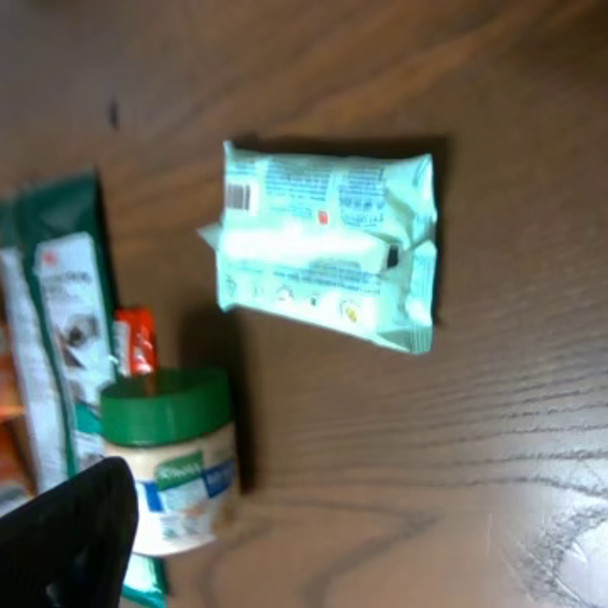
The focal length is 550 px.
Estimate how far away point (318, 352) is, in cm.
27.7
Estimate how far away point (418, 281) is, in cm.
22.8
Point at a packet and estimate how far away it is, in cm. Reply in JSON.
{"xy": [320, 237], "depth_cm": 23.9}
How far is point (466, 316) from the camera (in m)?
0.233
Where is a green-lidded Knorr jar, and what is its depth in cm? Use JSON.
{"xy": [166, 407], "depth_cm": 26.5}
